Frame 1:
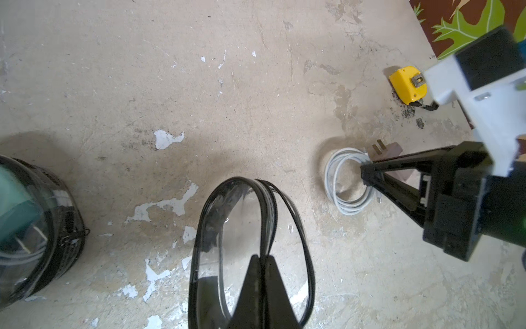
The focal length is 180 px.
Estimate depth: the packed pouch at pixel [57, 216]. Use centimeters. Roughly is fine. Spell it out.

fourteen centimetres

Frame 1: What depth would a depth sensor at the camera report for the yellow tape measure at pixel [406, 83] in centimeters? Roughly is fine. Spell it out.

thirty-one centimetres

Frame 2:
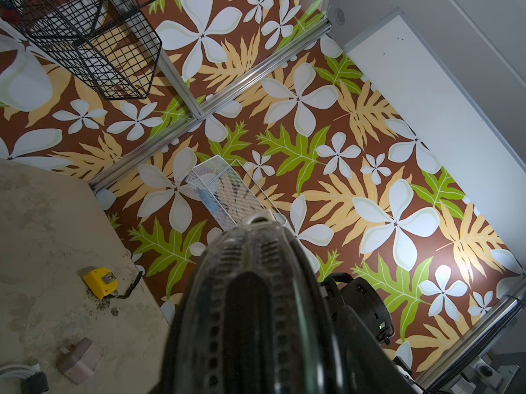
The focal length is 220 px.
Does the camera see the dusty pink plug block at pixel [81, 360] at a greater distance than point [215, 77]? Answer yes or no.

no

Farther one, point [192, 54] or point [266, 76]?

point [266, 76]

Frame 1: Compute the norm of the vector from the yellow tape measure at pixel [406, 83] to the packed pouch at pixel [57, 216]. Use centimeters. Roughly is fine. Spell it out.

forty-six centimetres

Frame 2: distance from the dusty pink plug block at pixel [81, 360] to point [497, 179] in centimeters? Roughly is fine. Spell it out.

one hundred sixteen centimetres

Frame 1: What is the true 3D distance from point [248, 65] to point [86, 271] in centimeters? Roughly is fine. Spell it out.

twenty-seven centimetres

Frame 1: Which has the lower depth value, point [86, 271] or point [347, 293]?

point [86, 271]

